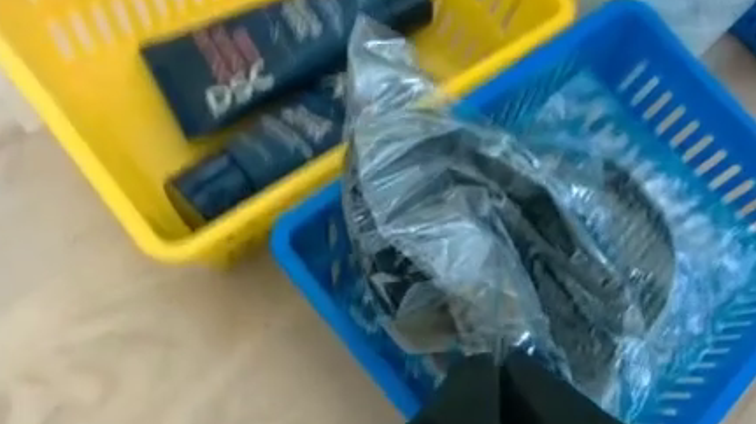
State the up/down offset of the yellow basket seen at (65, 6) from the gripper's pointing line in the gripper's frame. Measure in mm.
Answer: 72 mm up.
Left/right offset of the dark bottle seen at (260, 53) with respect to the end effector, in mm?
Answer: 72 mm to the left.
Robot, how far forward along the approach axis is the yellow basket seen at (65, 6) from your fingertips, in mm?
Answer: 98 mm.
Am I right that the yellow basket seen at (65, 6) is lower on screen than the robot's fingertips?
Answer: No.
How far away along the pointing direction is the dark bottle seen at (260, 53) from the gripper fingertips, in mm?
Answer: 114 mm.
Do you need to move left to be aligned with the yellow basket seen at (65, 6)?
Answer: Yes.
